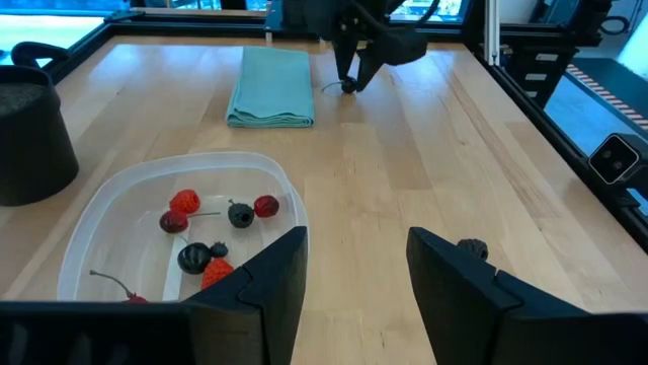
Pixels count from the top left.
Would a sideways shift to the camera's left take the gripper away from or toward the red strawberry seen at x=185, y=202? Answer: toward
If the red strawberry seen at x=185, y=202 had to be moved to sit on the centre marker, should it go left or right? Answer: right
